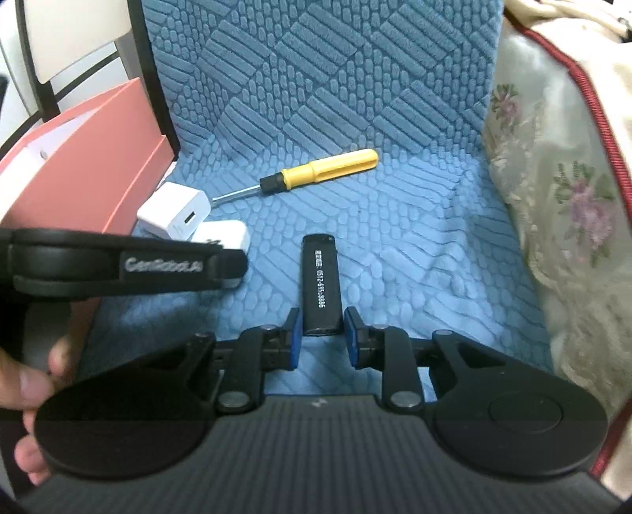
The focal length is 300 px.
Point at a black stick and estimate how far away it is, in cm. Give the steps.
Location: (321, 283)
Opposite edges: (300, 286), (339, 283)
Size in the image = sqrt((339 - 300)**2 + (286 - 283)**2) = 39 px
True size ~ 2.3 cm
Distance from the camera = focal length * true size / size in the image = 300 * 2.3 / 39 = 17.7 cm
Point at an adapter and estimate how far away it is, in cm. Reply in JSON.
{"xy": [174, 212], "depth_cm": 22.6}
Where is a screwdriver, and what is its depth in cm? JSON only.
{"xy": [316, 172], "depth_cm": 26.2}
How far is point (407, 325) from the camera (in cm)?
17.5
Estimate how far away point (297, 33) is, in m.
0.218
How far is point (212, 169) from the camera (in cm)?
30.5
